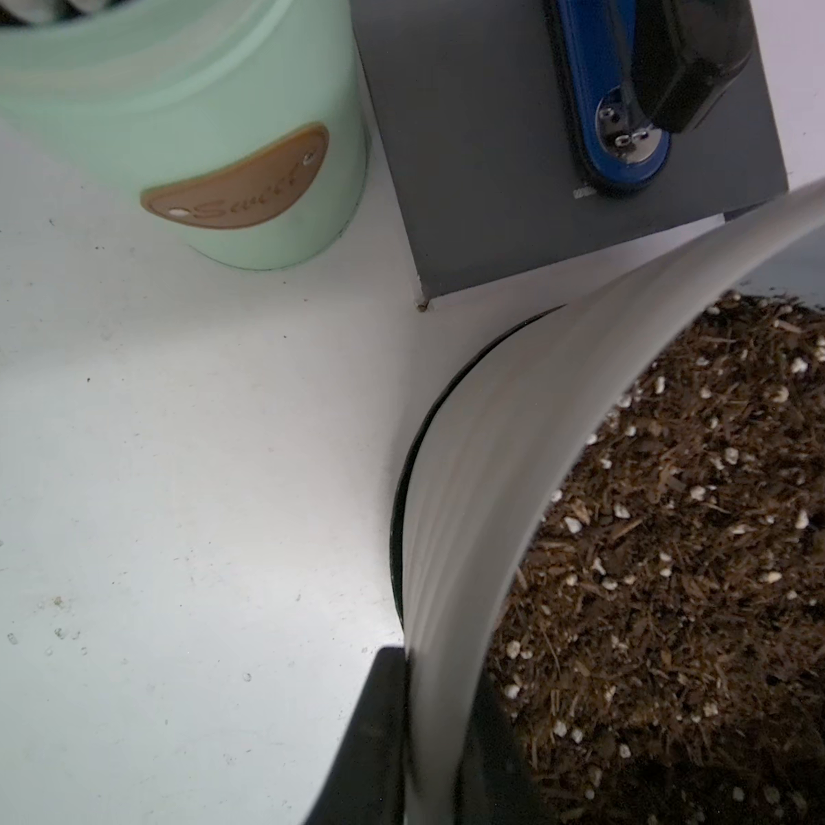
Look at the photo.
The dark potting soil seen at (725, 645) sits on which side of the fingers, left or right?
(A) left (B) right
(B)
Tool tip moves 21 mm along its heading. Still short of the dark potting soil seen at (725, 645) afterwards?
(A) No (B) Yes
(B)
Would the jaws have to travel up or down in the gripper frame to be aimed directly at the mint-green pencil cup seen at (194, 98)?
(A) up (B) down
(A)
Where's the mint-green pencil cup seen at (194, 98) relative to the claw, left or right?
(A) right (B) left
(B)
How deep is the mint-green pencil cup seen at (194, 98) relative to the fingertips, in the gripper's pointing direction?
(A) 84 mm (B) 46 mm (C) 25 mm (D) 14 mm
(B)
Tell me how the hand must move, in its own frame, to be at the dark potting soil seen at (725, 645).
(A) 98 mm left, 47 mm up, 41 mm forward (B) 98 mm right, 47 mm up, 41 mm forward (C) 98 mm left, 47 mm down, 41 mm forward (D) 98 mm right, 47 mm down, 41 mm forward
(D)
